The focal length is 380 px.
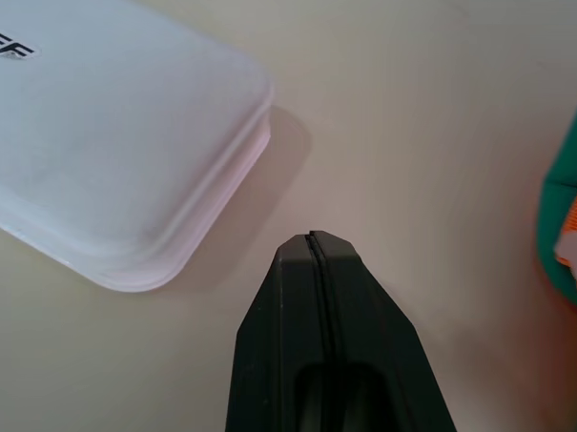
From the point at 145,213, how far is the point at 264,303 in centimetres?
4.2

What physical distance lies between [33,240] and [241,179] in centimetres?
6.5

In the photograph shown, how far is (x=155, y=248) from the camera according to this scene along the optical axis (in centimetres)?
9.2

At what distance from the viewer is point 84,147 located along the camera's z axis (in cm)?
9.9

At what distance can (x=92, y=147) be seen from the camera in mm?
99

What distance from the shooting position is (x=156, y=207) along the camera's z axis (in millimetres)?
94

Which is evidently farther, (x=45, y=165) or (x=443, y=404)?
(x=45, y=165)

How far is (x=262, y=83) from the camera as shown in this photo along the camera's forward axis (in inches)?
4.73

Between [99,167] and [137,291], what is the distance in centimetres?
3.7

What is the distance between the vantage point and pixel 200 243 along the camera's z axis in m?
0.121

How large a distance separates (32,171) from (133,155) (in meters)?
0.025

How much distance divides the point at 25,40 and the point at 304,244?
11.3 centimetres

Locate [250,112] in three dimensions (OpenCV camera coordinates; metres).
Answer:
(-0.012, -0.032, 0.114)

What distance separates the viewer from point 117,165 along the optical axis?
98mm

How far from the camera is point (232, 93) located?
115mm

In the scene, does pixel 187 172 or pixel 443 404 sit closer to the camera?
pixel 443 404

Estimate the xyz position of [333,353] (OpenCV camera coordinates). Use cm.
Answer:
(0.7, 2.1, 5.8)

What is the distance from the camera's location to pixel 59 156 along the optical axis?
0.317 ft

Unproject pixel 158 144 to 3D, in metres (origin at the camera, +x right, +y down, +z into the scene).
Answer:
(-0.036, -0.020, 0.102)

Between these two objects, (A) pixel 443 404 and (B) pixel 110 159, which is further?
(B) pixel 110 159

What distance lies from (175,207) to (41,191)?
0.033m
